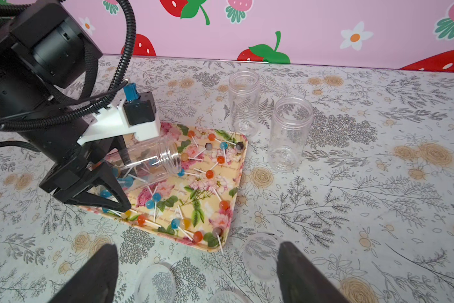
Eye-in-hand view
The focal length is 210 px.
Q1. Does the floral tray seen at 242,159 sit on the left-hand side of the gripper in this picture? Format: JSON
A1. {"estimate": false}

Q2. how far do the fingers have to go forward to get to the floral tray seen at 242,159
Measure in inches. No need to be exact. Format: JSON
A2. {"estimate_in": 11}

